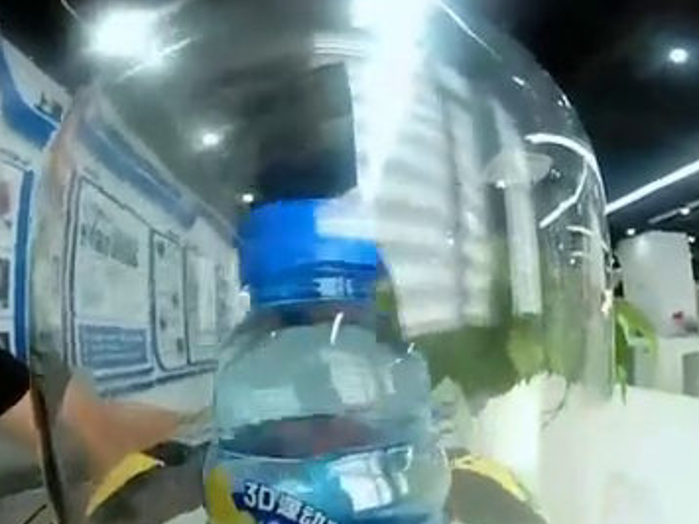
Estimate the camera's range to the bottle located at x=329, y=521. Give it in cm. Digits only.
7.1
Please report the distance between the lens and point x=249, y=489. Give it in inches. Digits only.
3.0
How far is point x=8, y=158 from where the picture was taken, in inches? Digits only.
57.7
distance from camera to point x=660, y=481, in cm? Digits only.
34.2
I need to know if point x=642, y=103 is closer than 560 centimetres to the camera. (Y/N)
Y
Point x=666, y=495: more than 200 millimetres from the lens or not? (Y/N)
Y
